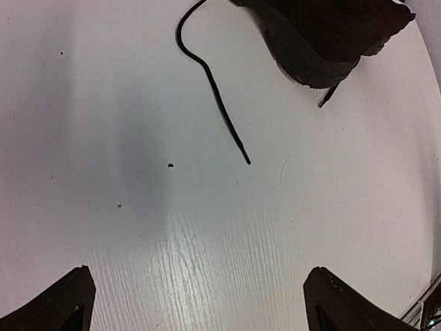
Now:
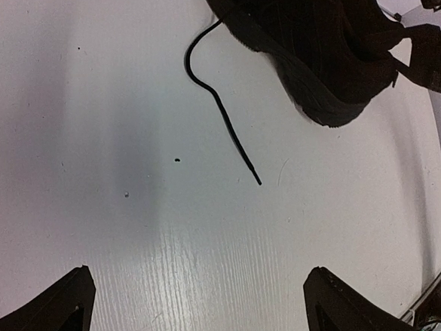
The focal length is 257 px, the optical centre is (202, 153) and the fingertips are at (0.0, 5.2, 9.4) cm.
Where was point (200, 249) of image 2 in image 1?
[199, 256]
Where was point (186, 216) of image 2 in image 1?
[183, 223]
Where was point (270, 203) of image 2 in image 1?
[271, 204]
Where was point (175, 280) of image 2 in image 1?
[174, 288]
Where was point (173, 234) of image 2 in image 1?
[169, 242]
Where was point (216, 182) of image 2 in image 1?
[214, 184]
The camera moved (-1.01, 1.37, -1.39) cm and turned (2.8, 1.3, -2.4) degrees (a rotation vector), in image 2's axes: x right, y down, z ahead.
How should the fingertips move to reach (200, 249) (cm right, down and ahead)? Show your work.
In image 1: (199, 256)
Lens distortion: small
Corrected for the turn = (199, 256) rotated by (-2.8, -1.3, 2.4) degrees = (188, 271)
Disparity in y = 271 - 249 = 22 px
Pixels from centre = 271 - 153 = 118 px
Depth = (focal length · move down - pixels from centre · move ahead) / disparity = (257 · 1.37 - 118 · (-1.39)) / 22 = (352.09 - (-164.02)) / 22 = 516.11 / 22 = 23.5 cm
Right of the camera ≈ -0.2 cm
Down from the camera ≈ 9.2 cm
From the fingertips = (right, down, depth) - fingertips = (-0.2, 9.2, 23.5) - (0.0, 5.2, 9.4) = (-0.2, 4.0, 14.1) cm
Between the fingers? no
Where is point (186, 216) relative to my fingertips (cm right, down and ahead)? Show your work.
In image 1: (183, 223)
Lens distortion: small
Corrected for the turn = (183, 223) rotated by (-2.8, -1.3, 2.4) degrees = (174, 236)
Disparity in y = 236 - 216 = 20 px
Pixels from centre = 236 - 153 = 83 px
Depth = (focal length · move down - pixels from centre · move ahead) / disparity = (257 · 1.37 - 83 · (-1.39)) / 20 = (352.09 - (-115.37)) / 20 = 467.46 / 20 = 23.4 cm
Right of the camera ≈ -1.5 cm
Down from the camera ≈ 5.9 cm
From the fingertips = (right, down, depth) - fingertips = (-1.5, 5.9, 23.4) - (0.0, 5.2, 9.4) = (-1.5, 0.7, 14.0) cm
Between the fingers? no
